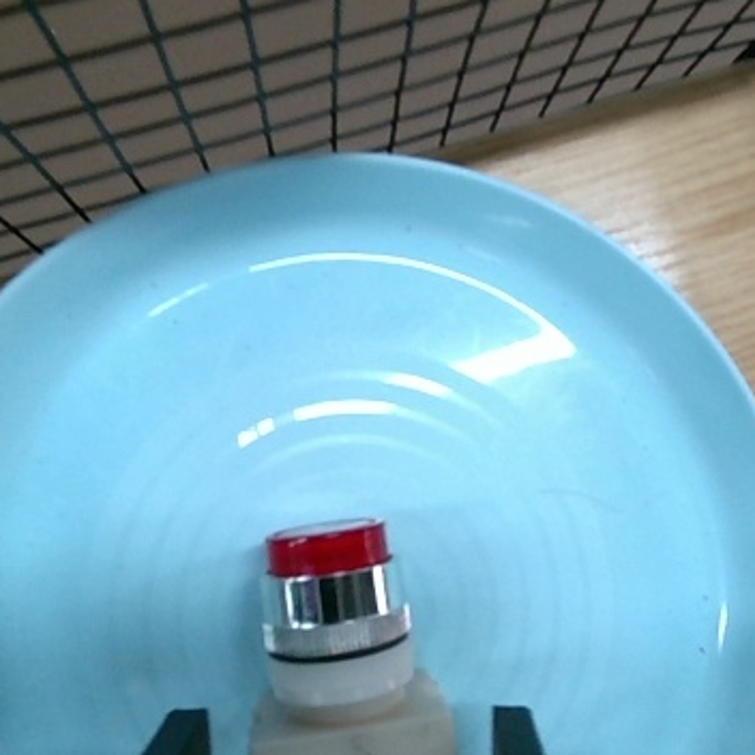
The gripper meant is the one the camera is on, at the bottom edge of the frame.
[request] Give me the depth of the plate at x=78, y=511. (Unit: millimeters) Digits only.
[reply] 195
[request] Along the hand's own axes, what displacement gets it to the red button? (Unit: millimeters) Digits only. Count left and down and forward as positive.
[reply] (+4, -22, +8)
[request] Would the jaws have to travel up or down in the wrist-cam image to be aimed directly at the plate?
[reply] up
[request] How far laterally do the gripper fingers have to travel to be aligned with the plate? (Unit: millimeters) Digits only. Count left as positive.
[reply] +66
